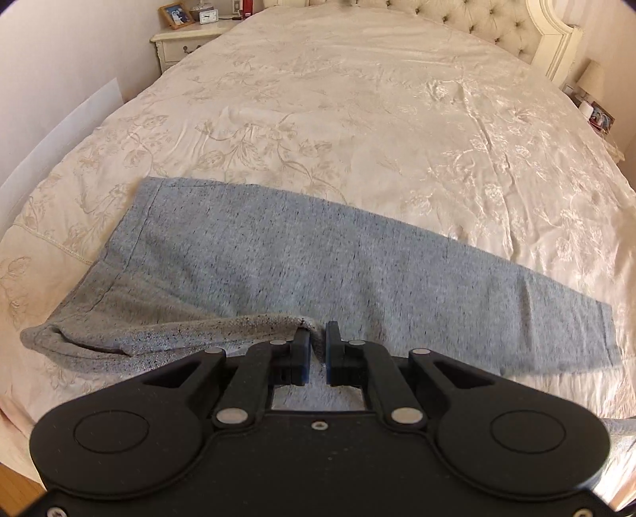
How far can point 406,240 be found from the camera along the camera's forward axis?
39.3 cm

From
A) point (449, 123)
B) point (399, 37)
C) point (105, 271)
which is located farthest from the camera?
point (399, 37)

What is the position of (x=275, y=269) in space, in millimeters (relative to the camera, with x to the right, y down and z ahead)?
(-55, 8, 355)

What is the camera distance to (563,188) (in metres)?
0.55

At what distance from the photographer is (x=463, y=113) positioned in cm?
66.9

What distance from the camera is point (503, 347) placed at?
329mm

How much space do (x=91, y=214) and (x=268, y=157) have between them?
31.5 centimetres

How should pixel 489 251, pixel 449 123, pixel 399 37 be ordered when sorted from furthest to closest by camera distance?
1. pixel 399 37
2. pixel 449 123
3. pixel 489 251

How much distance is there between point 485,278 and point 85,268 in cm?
57.8

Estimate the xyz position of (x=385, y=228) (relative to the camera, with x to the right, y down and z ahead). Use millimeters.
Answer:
(89, -47, 396)

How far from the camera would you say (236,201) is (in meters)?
0.40

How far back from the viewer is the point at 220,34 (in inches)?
44.36

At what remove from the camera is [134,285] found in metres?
0.32

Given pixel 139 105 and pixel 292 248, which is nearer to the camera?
pixel 292 248

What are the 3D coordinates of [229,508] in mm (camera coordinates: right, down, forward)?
(-15, 41, 35)

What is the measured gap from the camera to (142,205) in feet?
1.24

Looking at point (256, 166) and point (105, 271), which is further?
point (256, 166)

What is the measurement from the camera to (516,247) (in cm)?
42.4

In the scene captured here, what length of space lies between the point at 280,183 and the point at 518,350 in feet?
1.40

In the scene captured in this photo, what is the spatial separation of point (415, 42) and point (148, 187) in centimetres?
121.8

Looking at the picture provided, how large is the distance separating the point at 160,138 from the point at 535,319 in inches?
28.34

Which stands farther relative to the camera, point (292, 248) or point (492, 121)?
point (492, 121)

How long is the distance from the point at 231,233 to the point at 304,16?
1.28 m
